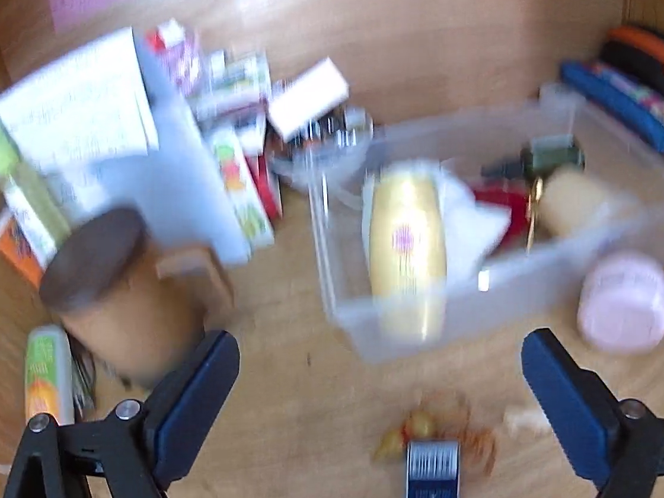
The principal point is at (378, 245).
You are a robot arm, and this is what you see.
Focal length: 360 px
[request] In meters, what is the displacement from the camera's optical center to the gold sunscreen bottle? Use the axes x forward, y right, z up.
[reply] (0.219, 0.015, -0.006)
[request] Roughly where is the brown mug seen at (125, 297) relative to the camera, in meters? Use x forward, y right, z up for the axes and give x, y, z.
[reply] (0.161, -0.139, -0.035)
